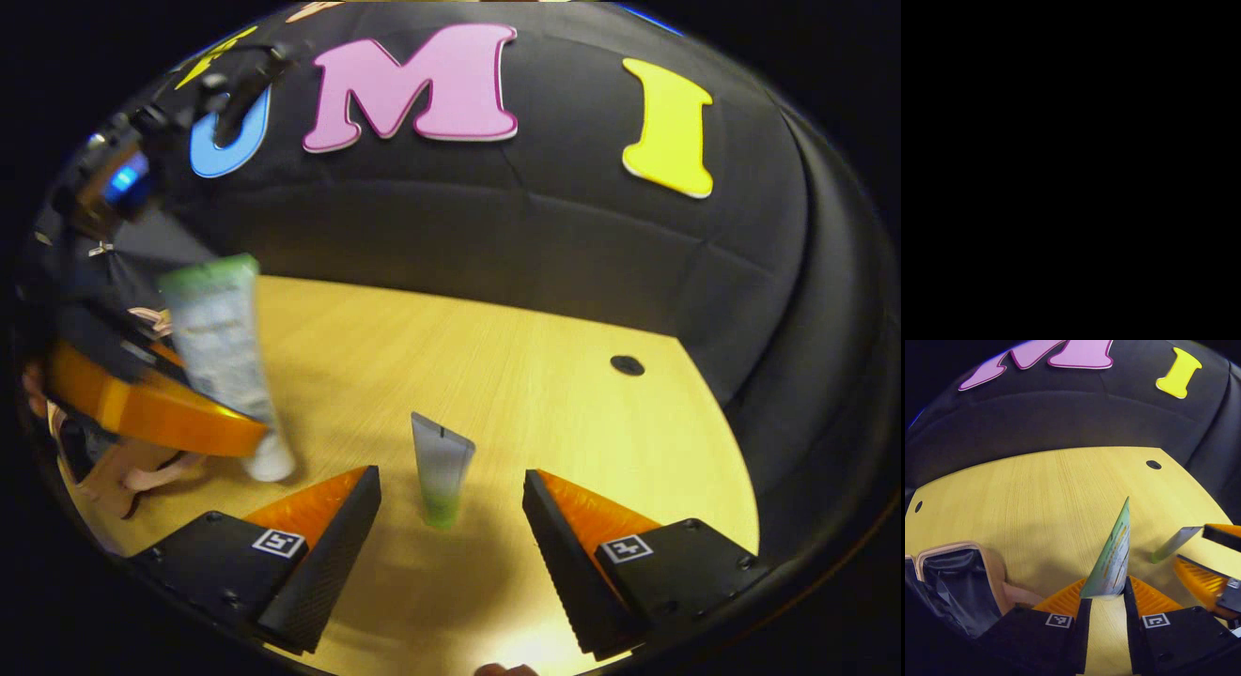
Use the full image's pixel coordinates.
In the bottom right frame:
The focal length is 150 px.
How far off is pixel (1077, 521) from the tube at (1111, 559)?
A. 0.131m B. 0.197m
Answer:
B
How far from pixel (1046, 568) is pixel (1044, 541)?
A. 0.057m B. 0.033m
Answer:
A
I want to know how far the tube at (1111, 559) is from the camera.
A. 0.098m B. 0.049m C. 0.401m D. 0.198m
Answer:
A
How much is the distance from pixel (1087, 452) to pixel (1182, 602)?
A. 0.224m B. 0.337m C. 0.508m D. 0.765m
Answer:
C
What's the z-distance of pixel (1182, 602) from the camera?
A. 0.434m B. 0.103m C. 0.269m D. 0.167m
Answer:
D
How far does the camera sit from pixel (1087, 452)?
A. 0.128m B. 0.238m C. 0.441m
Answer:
C
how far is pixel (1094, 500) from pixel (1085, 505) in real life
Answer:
0.025m
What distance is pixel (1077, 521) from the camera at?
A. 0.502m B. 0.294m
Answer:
B
